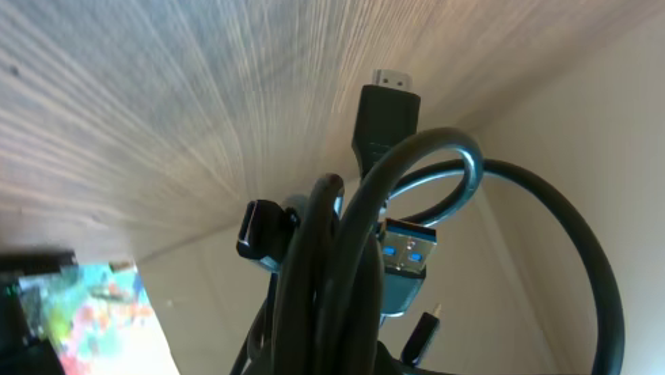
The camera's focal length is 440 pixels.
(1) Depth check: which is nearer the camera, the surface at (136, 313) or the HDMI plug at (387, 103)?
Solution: HDMI plug at (387, 103)
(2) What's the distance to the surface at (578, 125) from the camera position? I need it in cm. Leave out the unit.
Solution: 67.7
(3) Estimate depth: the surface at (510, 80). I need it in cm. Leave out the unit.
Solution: 56.6
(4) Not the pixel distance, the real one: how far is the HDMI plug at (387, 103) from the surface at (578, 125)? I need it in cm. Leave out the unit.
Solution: 62.2
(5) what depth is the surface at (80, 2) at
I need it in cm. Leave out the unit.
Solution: 14.6
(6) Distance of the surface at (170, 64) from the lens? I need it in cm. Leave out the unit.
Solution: 20.7
